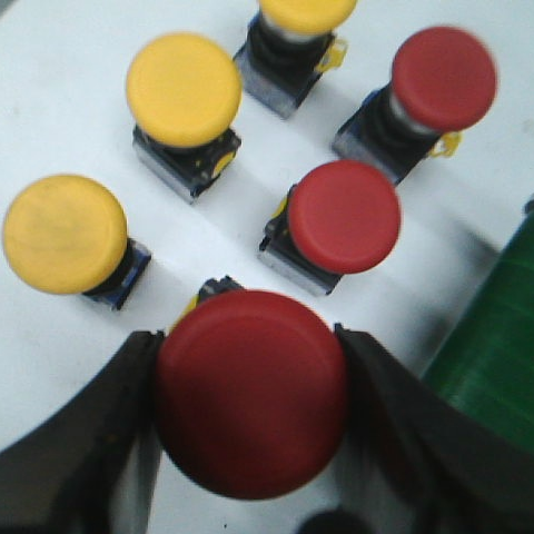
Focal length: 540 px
Q1. If this picture were projected onto a translucent screen, which side would the yellow button at x=65, y=223 be on for someone watching from behind it: left or right?
A. left B. right
A1. B. right

Q2. Copying the photo's arrangement of the red button at x=250, y=367 and the yellow button at x=65, y=223 onto a shelf, which side would the red button at x=250, y=367 occupy, right or left?
A. right B. left
A2. A. right

